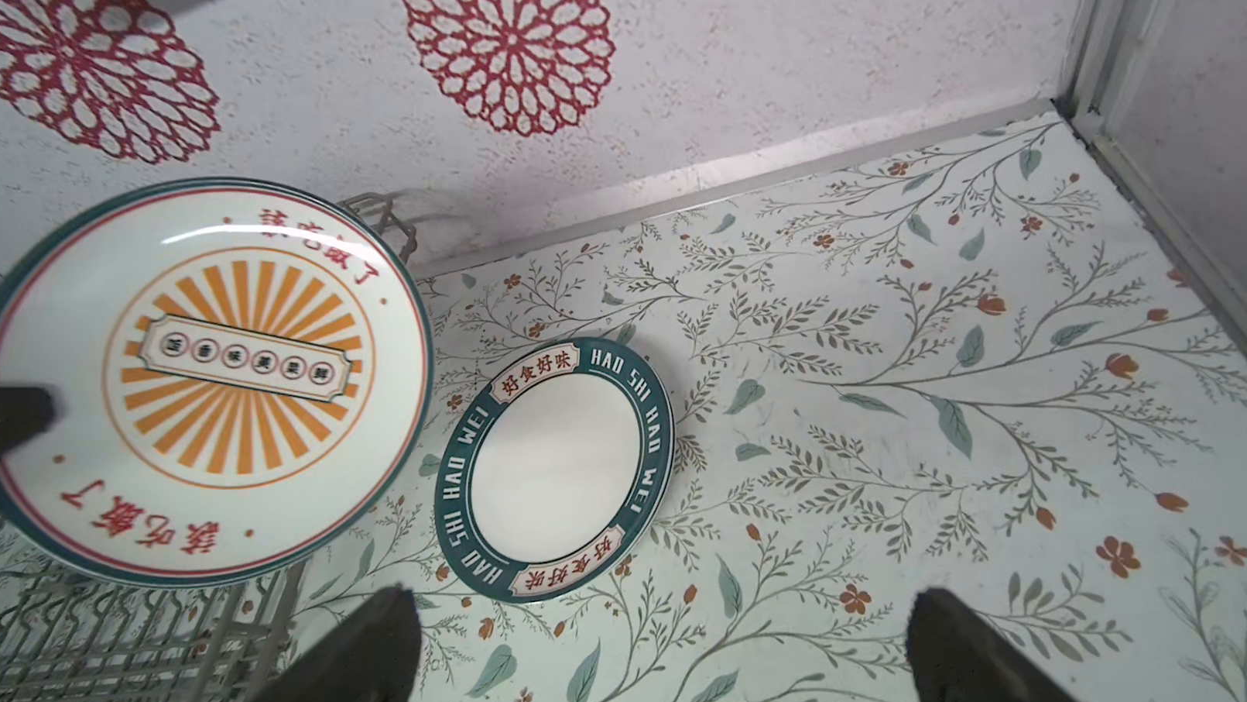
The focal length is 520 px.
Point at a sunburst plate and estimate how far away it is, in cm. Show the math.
Pixel: (201, 378)
Opposite edges: (167, 183), (235, 580)
Apparent size = √((235 - 167)² + (580 - 183)²) = 403 px
Actual size ≈ 17.7 cm
Distance from the camera = focal length × actual size / apparent size = 520 × 17.7 / 403 = 22.8 cm
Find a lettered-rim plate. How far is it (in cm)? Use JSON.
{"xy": [556, 469], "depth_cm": 38.1}
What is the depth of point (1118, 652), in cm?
23.8
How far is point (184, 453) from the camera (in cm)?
24.6
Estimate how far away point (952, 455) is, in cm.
30.6
